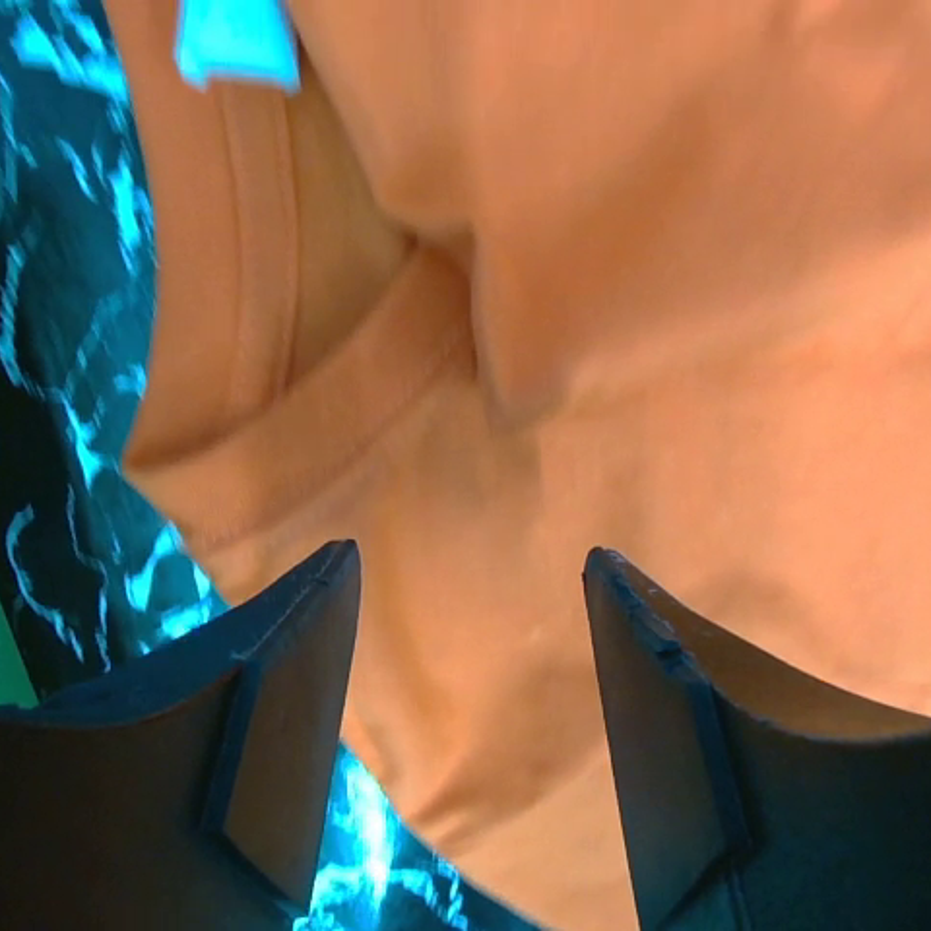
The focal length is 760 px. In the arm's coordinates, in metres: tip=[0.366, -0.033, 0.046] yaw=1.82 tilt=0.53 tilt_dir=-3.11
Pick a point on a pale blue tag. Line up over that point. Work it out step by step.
Pale blue tag: pixel (239, 39)
Going straight down, the gripper lands at: (457, 511)
Error right in the image ≈ -0.038 m
Error up in the image ≈ 0.094 m
Image right, in the arm's axes = (cos(yaw), sin(yaw)) = (cos(1.82), sin(1.82)) = (-0.247, 0.969)
Image up, in the arm's axes = (-sin(yaw), cos(yaw)) = (-0.969, -0.247)
Move = error right × image right + error up × image up = -0.038 × (-0.247, 0.969) + 0.094 × (-0.969, -0.247) = (-0.082, -0.060) m
Target = tip + move = (0.366, -0.033) + (-0.082, -0.060) = (0.284, -0.093) m
Distance to move = √((-0.082)² + (-0.060)²) = 0.102 m
Lined up before moving (within 0.02 m)? 0.102 ≥ 0.02, so no
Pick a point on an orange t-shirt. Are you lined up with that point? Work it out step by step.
Orange t-shirt: pixel (714, 291)
Going straight down, the gripper lands at: (457, 511)
Error right in the image ≈ 0.055 m
Error up in the image ≈ 0.051 m
Image right, in the arm's axes = (cos(yaw), sin(yaw)) = (cos(1.82), sin(1.82)) = (-0.247, 0.969)
Image up, in the arm's axes = (-sin(yaw), cos(yaw)) = (-0.969, -0.247)
Move = error right × image right + error up × image up = 0.055 × (-0.247, 0.969) + 0.051 × (-0.969, -0.247) = (-0.063, 0.041) m
Target = tip + move = (0.366, -0.033) + (-0.063, 0.041) = (0.303, 0.008) m
Distance to move = √((-0.063)² + 0.041²) = 0.075 m
Lined up (within 0.02 m)? 0.075 ≥ 0.02, so no
